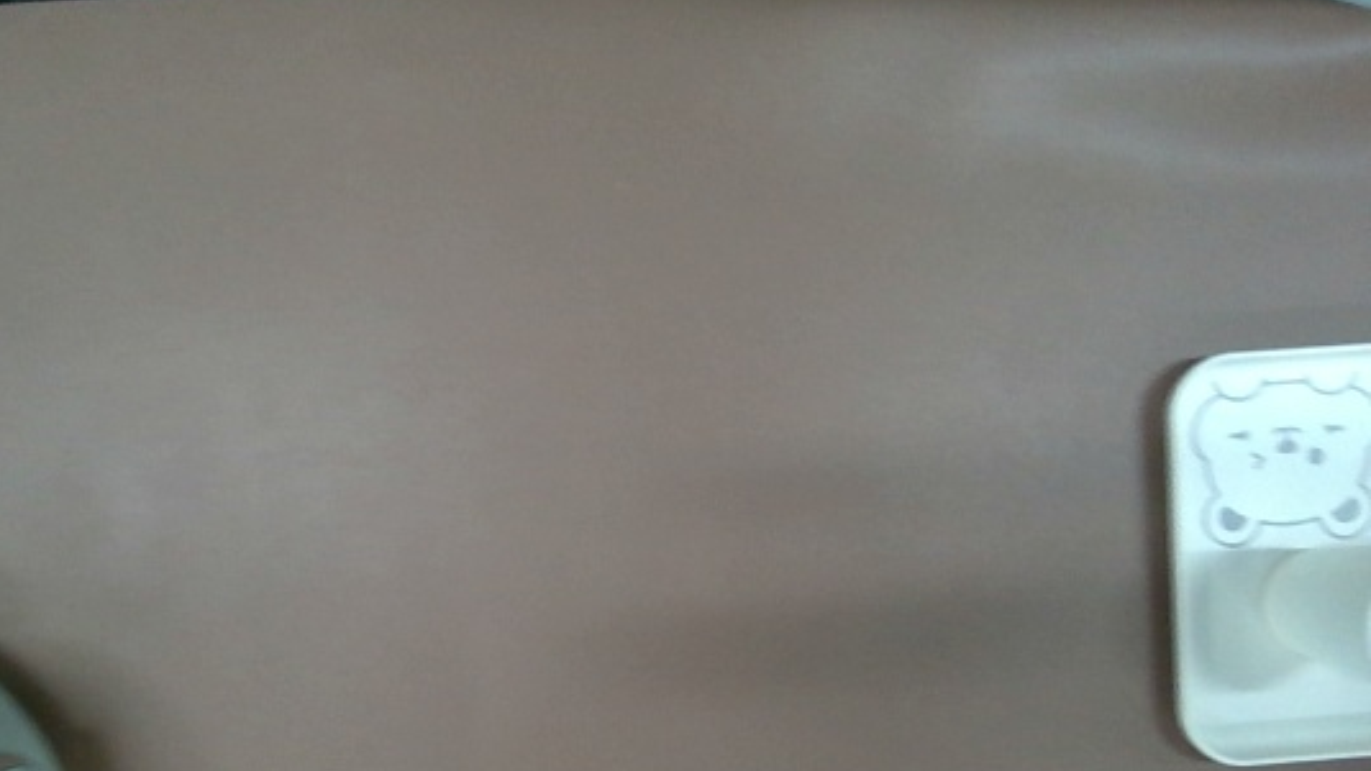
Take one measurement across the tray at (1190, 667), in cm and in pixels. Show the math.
Actual span ≈ 22.3 cm
Edge pixels: (1267, 352), (1267, 764)
Span in pixels = 764 - 352 = 412 px
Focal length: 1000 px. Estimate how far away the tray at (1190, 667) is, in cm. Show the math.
Distance from the camera = focal length × actual span / span in pixels = 1000 × 22.3 / 412 = 54.1 cm
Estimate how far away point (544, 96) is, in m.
0.524
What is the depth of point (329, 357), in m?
0.528
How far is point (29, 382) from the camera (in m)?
0.527
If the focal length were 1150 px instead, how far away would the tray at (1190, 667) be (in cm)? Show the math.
Distance from the camera = focal length × actual span / span in pixels = 1150 × 22.3 / 412 = 62.2 cm
